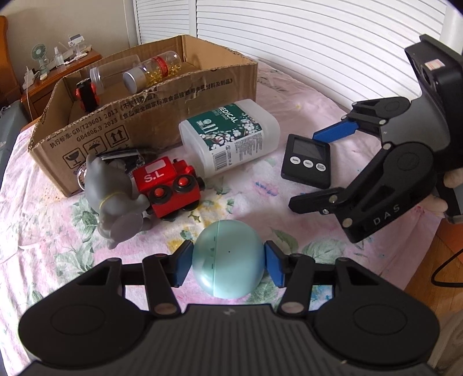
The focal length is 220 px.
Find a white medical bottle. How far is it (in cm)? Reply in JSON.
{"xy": [231, 135], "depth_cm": 18.3}
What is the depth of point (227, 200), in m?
0.191
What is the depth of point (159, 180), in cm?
16.9
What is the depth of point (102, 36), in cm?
92.1
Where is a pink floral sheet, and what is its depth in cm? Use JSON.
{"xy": [289, 95], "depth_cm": 30.6}
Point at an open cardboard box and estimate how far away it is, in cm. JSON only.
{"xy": [161, 107], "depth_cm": 18.4}
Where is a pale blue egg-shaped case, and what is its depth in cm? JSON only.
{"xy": [228, 260], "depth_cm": 12.7}
